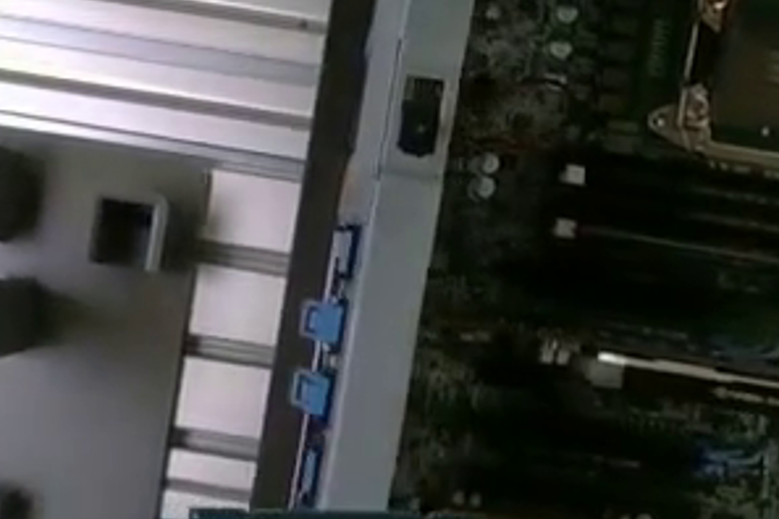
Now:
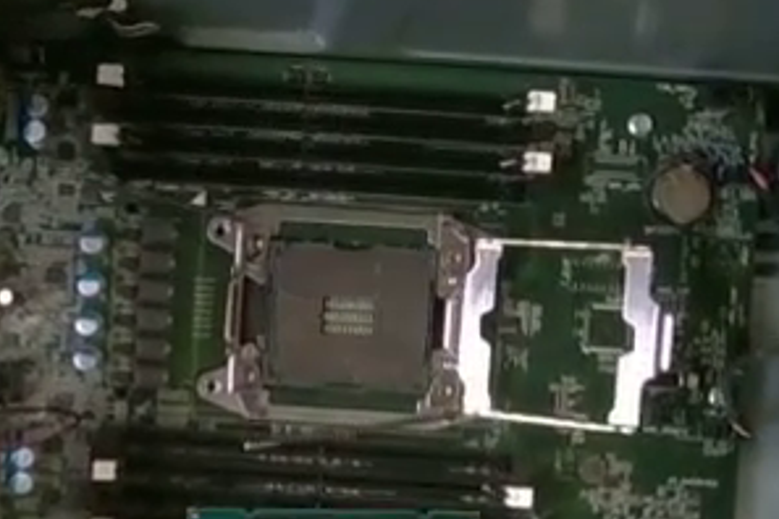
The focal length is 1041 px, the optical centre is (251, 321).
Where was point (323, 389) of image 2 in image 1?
[760, 132]
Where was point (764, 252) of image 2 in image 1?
out of view
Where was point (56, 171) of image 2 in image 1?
out of view
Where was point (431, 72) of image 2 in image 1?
out of view
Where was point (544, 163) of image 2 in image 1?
out of view
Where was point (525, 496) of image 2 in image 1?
out of view
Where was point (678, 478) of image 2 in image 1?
out of view
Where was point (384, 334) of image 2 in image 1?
out of view
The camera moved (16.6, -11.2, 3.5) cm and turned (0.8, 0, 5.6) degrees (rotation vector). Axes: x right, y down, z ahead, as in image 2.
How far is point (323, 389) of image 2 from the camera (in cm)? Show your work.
Same point in image 1: (760, 132)
Lens distortion: small
Without the rotation = (760, 132) rotated by (-0.8, 0, -5.6) degrees = (738, 98)
Parallax in x = 738 - 323 = 415 px
Pixels from centre = 738 - 251 = 487 px
Depth = (focal length * move right - pixels from centre * move ahead) / parallax = (1041 * 16.6 - 487 * 3.5) / 415 = (17280.6 - 1704.5) / 415 = 15576.1 / 415 = 37.5 cm
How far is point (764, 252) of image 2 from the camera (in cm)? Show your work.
Same point in image 1: out of view, so can't triangulate
Depth ~ 38.5 cm
